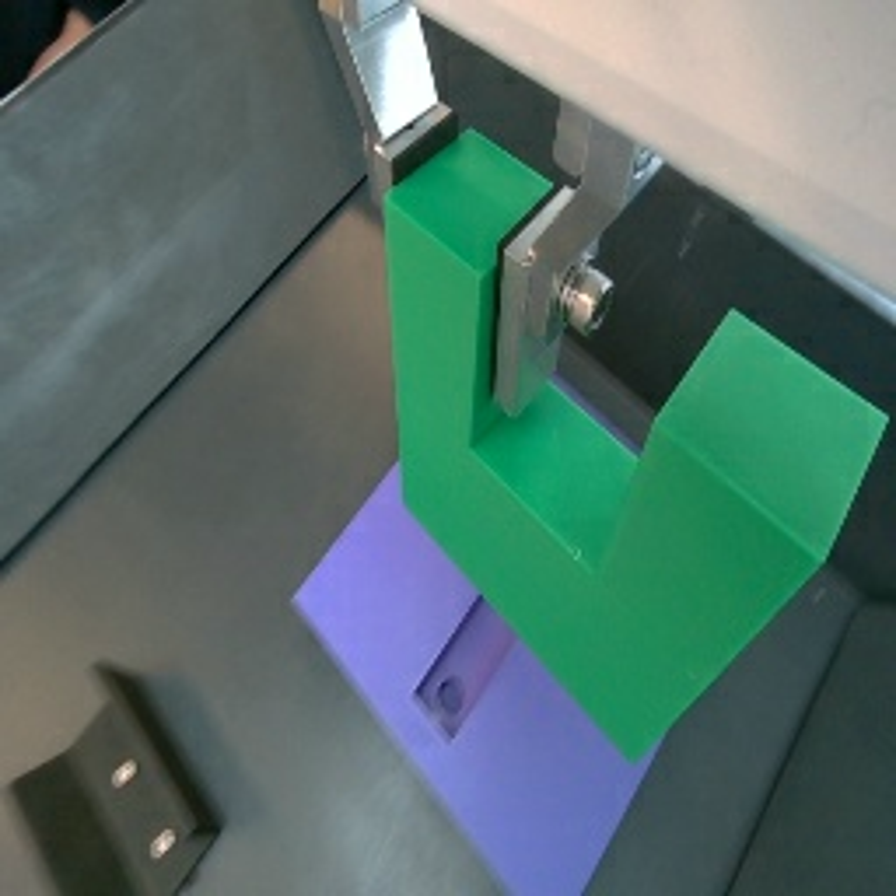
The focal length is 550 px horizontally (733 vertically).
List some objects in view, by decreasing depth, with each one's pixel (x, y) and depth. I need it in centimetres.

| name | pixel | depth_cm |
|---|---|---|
| black metal bracket | [117, 813] | 39.2 |
| purple plastic board | [533, 785] | 33.6 |

